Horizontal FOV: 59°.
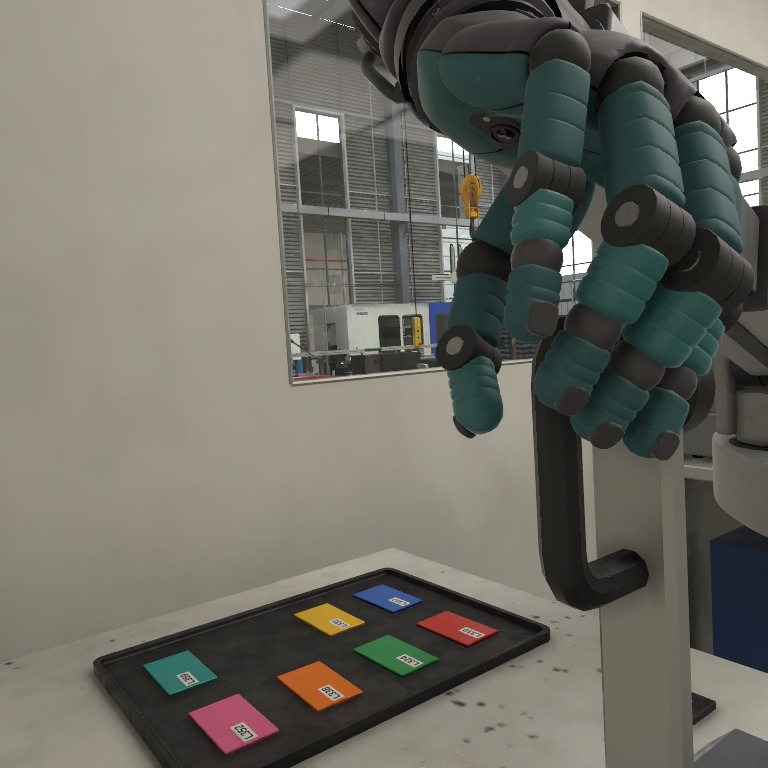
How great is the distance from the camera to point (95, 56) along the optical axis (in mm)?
1027

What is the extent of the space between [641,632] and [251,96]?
1.169m

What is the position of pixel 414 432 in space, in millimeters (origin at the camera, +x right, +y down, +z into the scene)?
(64, 102, 1419)

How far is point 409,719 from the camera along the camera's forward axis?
0.654 metres

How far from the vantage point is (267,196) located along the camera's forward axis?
120.5cm

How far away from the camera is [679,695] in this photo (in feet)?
0.719

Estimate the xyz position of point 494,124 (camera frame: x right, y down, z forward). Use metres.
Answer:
(0.037, -0.087, 0.226)

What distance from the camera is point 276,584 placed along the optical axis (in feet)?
3.451

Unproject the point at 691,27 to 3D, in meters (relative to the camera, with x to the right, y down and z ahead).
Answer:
(0.944, -1.094, 2.068)

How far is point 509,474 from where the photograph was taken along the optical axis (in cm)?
159.8

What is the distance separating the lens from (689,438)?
1.812 m

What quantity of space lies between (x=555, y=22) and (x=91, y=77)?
3.454 ft

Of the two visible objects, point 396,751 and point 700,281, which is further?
point 396,751

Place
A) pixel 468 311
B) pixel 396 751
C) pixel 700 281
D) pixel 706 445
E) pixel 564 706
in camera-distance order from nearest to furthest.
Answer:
pixel 700 281 → pixel 468 311 → pixel 396 751 → pixel 564 706 → pixel 706 445

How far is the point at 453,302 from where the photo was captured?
23.9 centimetres

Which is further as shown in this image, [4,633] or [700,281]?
[4,633]

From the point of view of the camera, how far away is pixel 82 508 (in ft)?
3.359

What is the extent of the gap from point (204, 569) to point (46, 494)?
287 mm

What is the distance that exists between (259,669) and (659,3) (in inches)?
82.20

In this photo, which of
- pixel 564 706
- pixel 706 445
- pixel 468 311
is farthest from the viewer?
pixel 706 445

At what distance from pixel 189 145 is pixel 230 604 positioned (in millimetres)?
736

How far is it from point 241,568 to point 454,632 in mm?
493

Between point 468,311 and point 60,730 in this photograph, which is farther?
point 60,730
